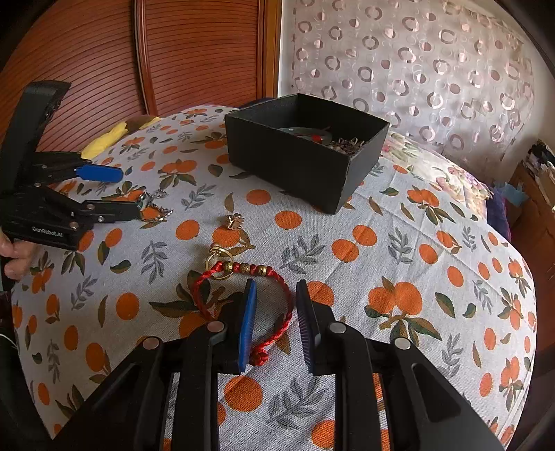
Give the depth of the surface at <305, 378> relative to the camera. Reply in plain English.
The camera is separated from the surface at <305, 378> by 9.6 cm.

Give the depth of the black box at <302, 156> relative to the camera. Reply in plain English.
The camera is separated from the black box at <302, 156> by 15.2 cm.

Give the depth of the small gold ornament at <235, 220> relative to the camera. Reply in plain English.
The camera is separated from the small gold ornament at <235, 220> by 16.2 cm.

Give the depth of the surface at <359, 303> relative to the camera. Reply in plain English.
The camera is separated from the surface at <359, 303> by 12.5 cm.

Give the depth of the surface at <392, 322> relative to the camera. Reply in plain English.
The camera is separated from the surface at <392, 322> by 11.5 cm.

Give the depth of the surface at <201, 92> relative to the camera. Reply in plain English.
The camera is separated from the surface at <201, 92> by 80.0 cm.

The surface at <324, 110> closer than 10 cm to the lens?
no

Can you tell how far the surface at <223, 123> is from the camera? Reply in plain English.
The distance from the camera to the surface at <223, 123> comes out to 30.0 cm.

